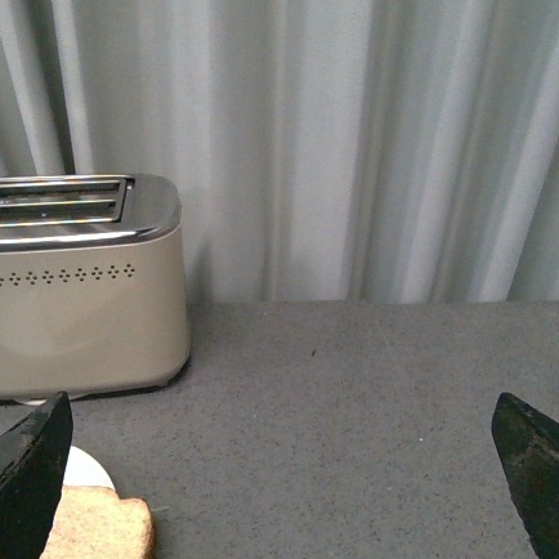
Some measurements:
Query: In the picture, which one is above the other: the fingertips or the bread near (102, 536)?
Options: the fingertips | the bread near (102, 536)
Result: the fingertips
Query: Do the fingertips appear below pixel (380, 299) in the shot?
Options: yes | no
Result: yes
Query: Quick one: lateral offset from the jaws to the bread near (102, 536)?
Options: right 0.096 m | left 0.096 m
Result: left 0.096 m
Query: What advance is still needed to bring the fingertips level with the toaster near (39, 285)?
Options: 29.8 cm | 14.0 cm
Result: 29.8 cm
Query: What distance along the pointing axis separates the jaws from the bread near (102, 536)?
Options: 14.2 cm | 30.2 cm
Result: 14.2 cm
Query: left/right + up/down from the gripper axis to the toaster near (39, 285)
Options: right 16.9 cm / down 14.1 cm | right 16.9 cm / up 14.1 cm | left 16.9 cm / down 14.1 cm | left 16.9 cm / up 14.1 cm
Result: left 16.9 cm / down 14.1 cm
